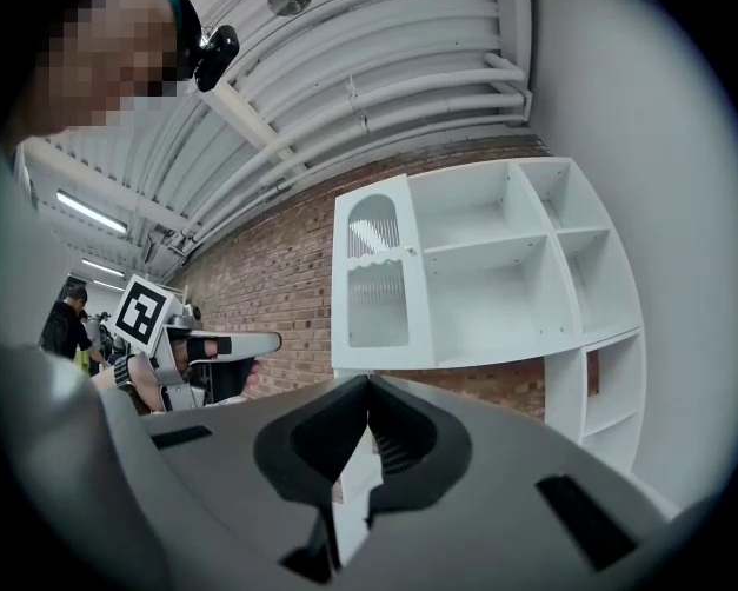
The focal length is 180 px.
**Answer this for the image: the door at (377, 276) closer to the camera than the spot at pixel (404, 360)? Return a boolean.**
False

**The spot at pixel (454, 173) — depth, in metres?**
0.533 metres.

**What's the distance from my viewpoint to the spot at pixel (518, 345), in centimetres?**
52.0 centimetres.

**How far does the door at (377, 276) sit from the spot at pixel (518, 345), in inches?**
22.4 inches.

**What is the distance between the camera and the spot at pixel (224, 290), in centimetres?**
144.1 centimetres.

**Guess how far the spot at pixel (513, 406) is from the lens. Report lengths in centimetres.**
52.4 centimetres.

